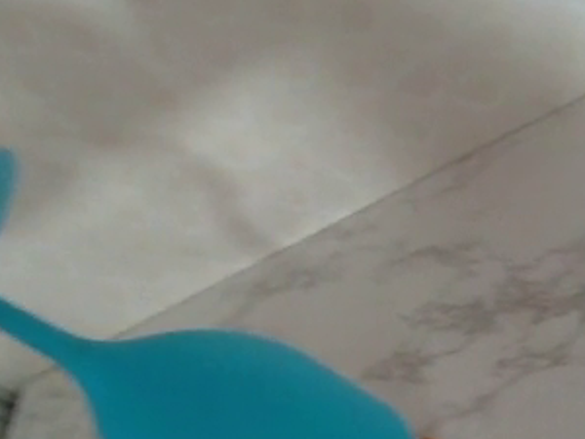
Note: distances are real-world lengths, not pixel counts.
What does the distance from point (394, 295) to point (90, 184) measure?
279 mm

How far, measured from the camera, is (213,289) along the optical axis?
2.572 ft

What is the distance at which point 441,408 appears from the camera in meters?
0.50

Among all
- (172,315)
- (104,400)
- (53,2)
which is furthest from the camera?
(172,315)

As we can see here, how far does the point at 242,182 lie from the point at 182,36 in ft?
0.50

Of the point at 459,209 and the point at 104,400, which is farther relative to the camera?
the point at 459,209

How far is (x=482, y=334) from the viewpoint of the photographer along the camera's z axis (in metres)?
0.51

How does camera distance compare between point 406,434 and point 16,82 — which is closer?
point 406,434

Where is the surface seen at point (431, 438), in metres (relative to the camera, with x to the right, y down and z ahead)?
(0.091, 0.144, 0.489)

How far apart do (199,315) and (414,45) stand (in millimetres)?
367

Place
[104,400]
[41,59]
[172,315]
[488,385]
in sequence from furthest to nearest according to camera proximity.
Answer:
[172,315], [41,59], [488,385], [104,400]

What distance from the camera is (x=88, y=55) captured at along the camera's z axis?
572mm

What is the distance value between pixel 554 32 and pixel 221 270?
39.6cm

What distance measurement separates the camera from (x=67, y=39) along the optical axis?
563 millimetres

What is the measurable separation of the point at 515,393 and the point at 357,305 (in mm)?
179

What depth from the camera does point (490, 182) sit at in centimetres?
58.0

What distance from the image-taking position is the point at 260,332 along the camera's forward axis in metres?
0.69

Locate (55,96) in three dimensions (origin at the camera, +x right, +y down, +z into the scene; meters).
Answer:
(-0.175, -0.090, 0.605)

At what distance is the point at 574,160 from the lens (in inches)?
20.91

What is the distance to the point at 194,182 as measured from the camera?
26.39 inches

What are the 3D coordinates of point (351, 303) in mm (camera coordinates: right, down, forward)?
(49, 69, 622)

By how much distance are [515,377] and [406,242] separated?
17.2 centimetres

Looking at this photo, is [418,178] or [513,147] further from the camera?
[418,178]
